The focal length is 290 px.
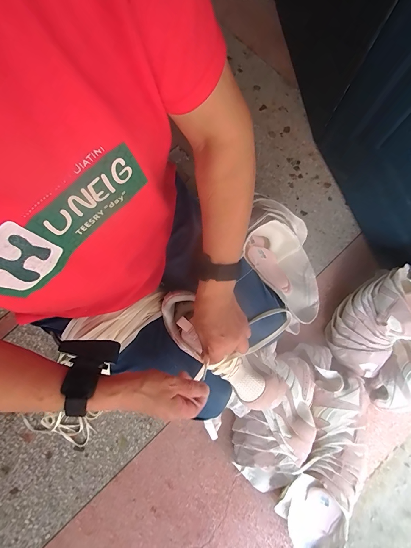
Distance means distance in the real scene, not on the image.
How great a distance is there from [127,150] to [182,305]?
339 millimetres

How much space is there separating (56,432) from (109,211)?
86.1 centimetres

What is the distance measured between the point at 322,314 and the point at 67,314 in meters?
0.767

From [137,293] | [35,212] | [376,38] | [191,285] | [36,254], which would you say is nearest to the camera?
[35,212]

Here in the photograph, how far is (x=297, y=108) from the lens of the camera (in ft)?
3.611

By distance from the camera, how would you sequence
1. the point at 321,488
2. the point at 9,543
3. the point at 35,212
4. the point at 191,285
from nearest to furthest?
the point at 35,212, the point at 191,285, the point at 321,488, the point at 9,543

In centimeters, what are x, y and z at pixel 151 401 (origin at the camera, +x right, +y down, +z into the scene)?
(-6.4, 15.2, 34.7)

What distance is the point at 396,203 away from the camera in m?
0.782

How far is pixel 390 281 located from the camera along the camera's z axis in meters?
0.771

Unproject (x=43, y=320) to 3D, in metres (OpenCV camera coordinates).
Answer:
(-0.267, 0.077, 0.481)

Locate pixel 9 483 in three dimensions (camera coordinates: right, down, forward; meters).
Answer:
(-0.585, 0.627, 0.870)

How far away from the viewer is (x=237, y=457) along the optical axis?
0.764 m

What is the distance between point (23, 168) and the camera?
0.207 m

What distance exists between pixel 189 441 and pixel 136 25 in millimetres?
936

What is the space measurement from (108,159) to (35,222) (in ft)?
0.260

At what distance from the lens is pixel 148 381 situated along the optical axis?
354mm

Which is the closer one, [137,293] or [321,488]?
[137,293]

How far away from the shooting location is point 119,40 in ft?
0.616

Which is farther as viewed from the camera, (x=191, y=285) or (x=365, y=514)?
(x=365, y=514)

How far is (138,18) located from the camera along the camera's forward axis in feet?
0.612

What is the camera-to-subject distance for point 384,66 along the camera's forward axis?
698 millimetres

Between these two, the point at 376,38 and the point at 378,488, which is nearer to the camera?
the point at 376,38

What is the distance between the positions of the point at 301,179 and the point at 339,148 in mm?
146
